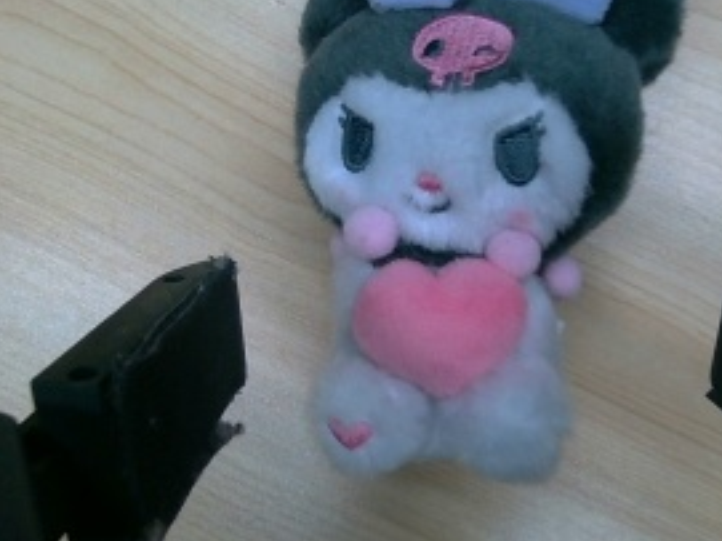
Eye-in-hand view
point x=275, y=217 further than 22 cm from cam no
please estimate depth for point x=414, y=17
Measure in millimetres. 113 mm
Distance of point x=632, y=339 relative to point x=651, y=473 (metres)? 0.036 m
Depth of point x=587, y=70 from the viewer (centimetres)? 10.1 cm
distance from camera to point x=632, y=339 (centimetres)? 14.7 cm
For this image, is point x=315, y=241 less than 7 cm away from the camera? no
